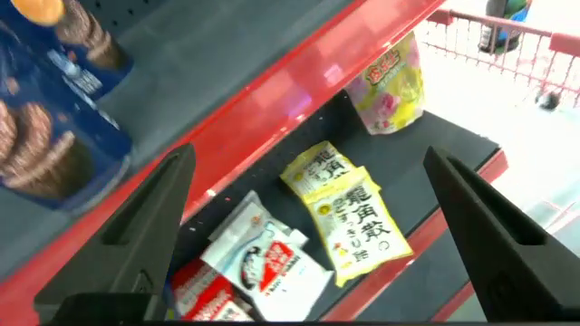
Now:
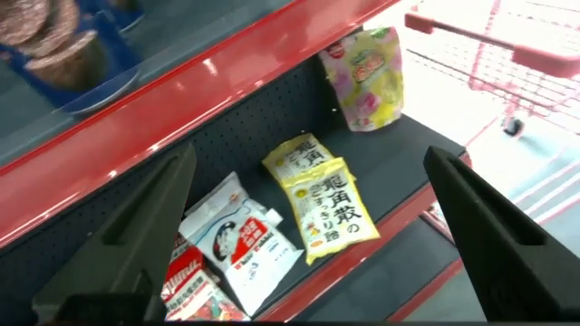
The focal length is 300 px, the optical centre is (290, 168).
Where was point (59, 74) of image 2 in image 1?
[42, 184]
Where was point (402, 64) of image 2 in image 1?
[420, 58]
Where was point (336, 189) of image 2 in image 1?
[361, 203]
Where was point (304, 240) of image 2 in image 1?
[333, 260]
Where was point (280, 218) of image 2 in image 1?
[305, 238]
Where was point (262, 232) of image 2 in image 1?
[288, 256]
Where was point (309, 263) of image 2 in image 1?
[340, 286]
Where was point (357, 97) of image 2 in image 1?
[373, 100]
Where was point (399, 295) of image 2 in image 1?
[437, 297]
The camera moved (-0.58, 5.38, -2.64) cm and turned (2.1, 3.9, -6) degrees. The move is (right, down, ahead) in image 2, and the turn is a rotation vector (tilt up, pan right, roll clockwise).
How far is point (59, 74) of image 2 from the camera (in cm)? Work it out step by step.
Match in image 1: (42, 184)
Lens distortion: small
Without the rotation = (42, 184) rotated by (-2.1, -3.9, 6) degrees = (4, 168)
Parallax in y = 168 - 74 = 94 px
Pixels from centre = 168 - 168 = 0 px
Depth = (focal length × move down - pixels from centre × move ahead) / parallax = (300 × 5.38 - 0 × (-2.64)) / 94 = (1614 - 0) / 94 = 1614 / 94 = 17.2 cm
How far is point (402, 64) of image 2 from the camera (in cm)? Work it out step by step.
Match in image 1: (420, 58)
Lens distortion: small
Without the rotation = (420, 58) rotated by (-2.1, -3.9, 6) degrees = (405, 86)
Parallax in y = 86 - 64 = 22 px
Pixels from centre = 86 - 168 = -82 px
Depth = (focal length × move down - pixels from centre × move ahead) / parallax = (300 × 5.38 - (-82) × (-2.64)) / 22 = (1614 - 216.48) / 22 = 1397.52 / 22 = 63.5 cm
